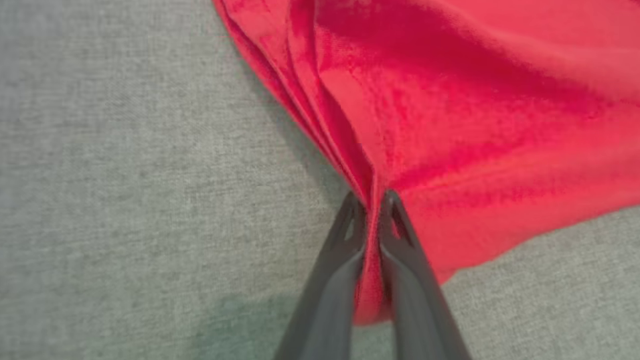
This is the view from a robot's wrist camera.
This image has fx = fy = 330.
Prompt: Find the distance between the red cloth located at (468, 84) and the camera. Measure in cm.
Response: 13.1

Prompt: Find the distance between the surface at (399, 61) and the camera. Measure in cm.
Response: 13.1

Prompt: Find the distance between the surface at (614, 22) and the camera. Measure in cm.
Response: 15.7

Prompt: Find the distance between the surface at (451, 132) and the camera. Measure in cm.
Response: 12.4

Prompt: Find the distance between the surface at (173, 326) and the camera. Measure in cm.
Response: 9.7

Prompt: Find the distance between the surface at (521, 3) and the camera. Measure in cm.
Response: 15.5

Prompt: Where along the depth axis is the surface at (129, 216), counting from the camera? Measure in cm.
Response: 10.5

